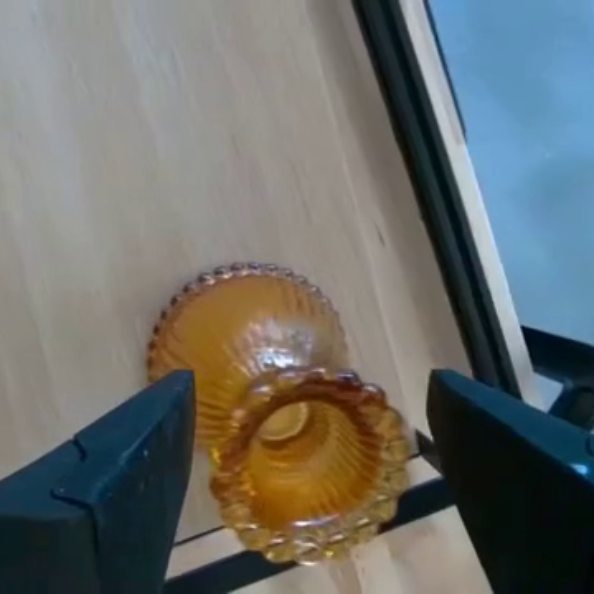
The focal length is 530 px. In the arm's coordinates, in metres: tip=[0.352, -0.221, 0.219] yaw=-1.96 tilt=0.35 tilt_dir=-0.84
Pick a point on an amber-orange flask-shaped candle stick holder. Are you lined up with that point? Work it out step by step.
Amber-orange flask-shaped candle stick holder: at (248, 315)
Spot straight below the gripper: (283, 356)
Offset right in the picture: about -0.009 m
Offset up in the picture: about 0.011 m
Picture right, in the arm's axes = (cos(yaw), sin(yaw)) = (cos(-1.96), sin(-1.96)) = (-0.379, -0.925)
Picture up, in the arm's axes = (-sin(yaw), cos(yaw)) = (0.925, -0.379)
Move = offset right * picture right + offset up * picture up = -0.009 * (-0.379, -0.925) + 0.011 * (0.925, -0.379) = (0.014, 0.004) m
Target = tip + move = (0.352, -0.221) + (0.014, 0.004) = (0.366, -0.217) m
Distance to move = sqrt(0.014^2 + 0.004^2) = 0.015 m
Lined up (within 0.02 m)? 0.015 < 0.02, so yes
